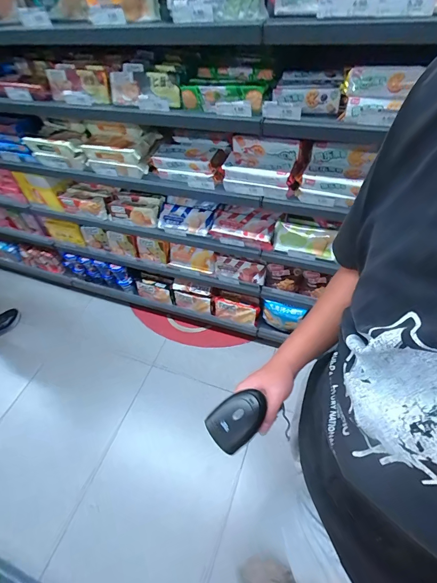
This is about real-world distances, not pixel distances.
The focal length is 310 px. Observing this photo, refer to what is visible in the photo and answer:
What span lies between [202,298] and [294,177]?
0.810 m

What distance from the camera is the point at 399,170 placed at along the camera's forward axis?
0.944ft

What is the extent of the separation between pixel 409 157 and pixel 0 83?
134.4 cm

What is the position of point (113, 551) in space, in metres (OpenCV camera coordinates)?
(-0.387, 0.960, 1.151)

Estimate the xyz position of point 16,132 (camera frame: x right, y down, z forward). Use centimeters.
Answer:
(-84.1, -66.1, 129.9)

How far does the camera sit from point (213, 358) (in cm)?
165.6

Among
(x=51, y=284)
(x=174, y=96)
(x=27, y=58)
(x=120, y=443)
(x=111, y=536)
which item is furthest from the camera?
(x=51, y=284)

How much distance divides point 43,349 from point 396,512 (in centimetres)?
193.7

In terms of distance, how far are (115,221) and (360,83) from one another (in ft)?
3.398

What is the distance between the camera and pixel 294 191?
0.966 m

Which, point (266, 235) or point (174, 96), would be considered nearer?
point (174, 96)

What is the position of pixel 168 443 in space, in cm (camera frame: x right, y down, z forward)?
(-22.4, 68.5, 140.3)

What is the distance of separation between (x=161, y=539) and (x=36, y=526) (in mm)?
731

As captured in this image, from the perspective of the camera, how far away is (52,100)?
40.75 inches

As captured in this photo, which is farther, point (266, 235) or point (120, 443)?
point (120, 443)

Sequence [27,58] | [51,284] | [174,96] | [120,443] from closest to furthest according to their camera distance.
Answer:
[174,96], [27,58], [120,443], [51,284]

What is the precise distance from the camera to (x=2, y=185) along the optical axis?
1.487 meters

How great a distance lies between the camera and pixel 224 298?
5.146ft

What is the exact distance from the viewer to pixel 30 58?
1082 millimetres

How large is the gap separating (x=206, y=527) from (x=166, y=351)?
80.1 centimetres

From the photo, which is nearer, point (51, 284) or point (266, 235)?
point (266, 235)

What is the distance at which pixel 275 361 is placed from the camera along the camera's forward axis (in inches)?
19.78

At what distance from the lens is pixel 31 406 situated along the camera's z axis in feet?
5.691
